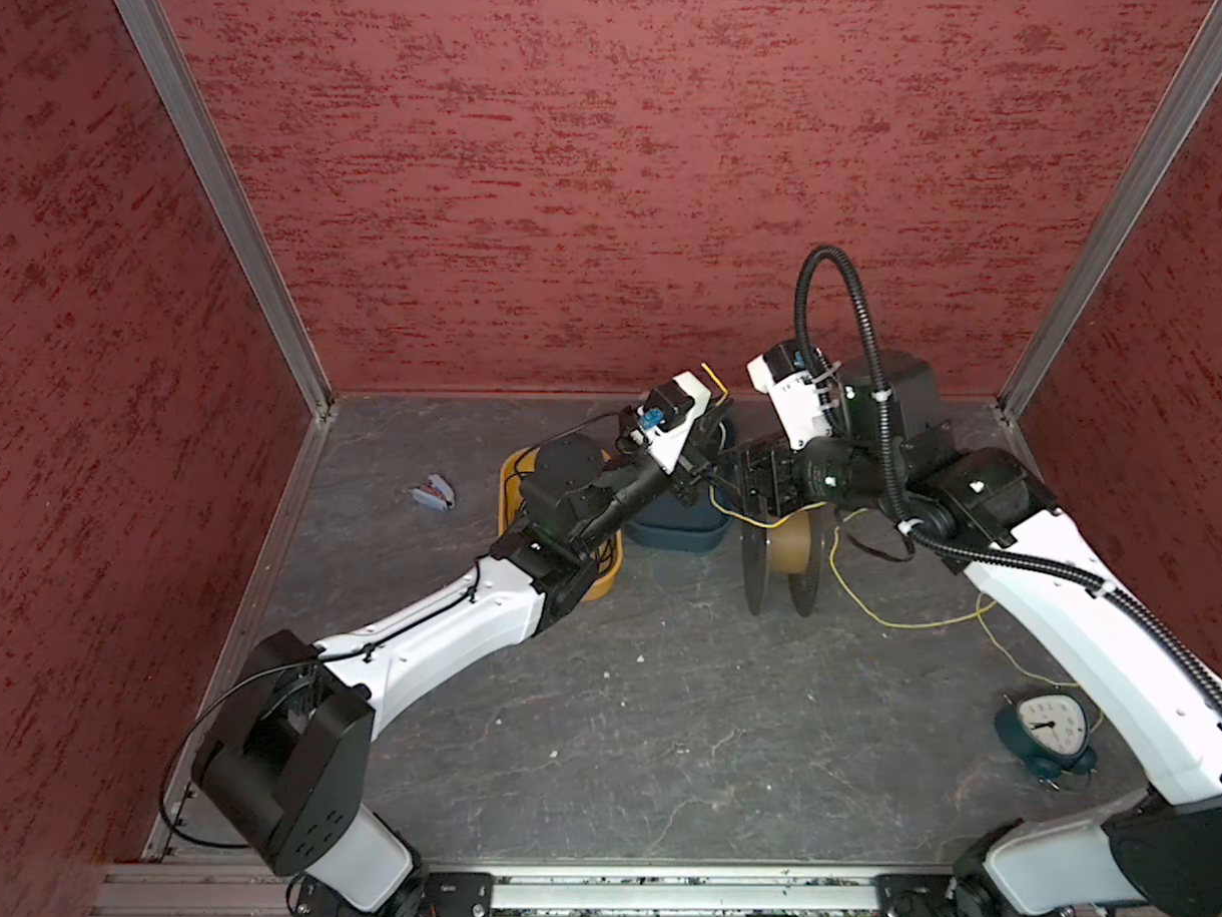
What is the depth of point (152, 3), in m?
0.796
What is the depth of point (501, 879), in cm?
79.5
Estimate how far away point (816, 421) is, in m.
0.635
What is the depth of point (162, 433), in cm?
86.1
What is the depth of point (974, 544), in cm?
49.3
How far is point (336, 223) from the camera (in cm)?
102.2
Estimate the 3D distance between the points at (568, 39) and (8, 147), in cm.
55.3
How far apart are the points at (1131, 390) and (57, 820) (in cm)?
134.8
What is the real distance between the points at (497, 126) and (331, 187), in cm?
25.7
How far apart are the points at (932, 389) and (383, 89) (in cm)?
73.8
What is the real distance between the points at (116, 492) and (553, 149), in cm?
64.6
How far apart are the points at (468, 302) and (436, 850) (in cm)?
75.1
